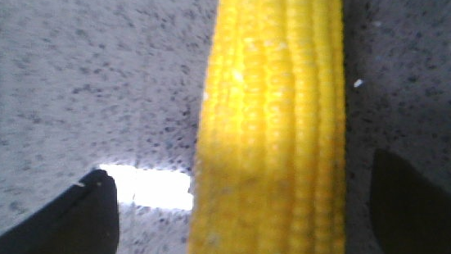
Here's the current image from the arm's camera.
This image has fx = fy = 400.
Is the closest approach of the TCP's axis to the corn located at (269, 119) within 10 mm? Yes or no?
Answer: no
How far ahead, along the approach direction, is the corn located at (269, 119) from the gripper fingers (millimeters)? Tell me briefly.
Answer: Looks like 9 mm.
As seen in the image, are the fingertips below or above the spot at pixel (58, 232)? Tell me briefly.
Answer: In the image, the fingertips are above the spot at pixel (58, 232).
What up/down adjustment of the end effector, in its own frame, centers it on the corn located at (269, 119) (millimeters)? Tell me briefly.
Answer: The gripper should go 20 mm up.
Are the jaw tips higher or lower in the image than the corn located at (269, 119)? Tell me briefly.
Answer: In the image, the jaw tips appear lower than the corn located at (269, 119).
